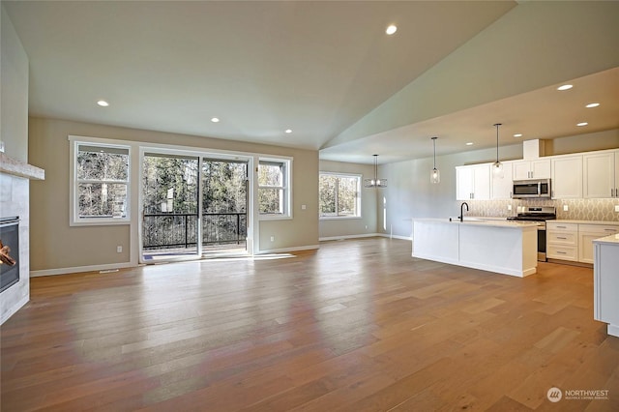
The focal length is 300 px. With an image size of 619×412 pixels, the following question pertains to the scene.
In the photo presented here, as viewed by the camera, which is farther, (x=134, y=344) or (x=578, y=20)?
(x=578, y=20)

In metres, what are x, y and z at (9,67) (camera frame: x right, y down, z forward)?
(-3.08, -1.42, 3.07)

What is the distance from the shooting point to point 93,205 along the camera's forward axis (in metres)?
5.49

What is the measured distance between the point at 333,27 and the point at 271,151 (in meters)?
3.97

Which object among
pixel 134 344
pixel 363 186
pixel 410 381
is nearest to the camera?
pixel 410 381

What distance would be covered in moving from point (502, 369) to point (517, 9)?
4.13m

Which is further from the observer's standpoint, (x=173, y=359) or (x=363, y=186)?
(x=363, y=186)

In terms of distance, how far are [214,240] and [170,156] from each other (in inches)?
82.0

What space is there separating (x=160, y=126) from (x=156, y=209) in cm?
167

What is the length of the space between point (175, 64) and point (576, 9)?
15.8 feet

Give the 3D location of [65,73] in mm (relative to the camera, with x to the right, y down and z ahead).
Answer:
(-3231, -1760, 3965)

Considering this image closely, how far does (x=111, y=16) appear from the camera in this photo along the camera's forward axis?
3.14m

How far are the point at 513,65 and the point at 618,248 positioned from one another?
2.48 meters

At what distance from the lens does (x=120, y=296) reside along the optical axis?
12.8 ft

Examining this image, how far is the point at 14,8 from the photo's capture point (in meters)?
2.94

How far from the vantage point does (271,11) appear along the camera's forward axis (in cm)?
331

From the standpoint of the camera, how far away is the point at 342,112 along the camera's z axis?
5.94 m

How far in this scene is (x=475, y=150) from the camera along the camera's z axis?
7938 millimetres

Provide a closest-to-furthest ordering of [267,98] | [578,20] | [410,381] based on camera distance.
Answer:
[410,381] < [578,20] < [267,98]

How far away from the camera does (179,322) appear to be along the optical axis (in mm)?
3057

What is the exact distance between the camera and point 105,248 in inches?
217

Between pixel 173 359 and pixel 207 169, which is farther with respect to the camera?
pixel 207 169

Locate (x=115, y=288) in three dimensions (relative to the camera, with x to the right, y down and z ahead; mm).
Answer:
(-2758, 1176, 4262)
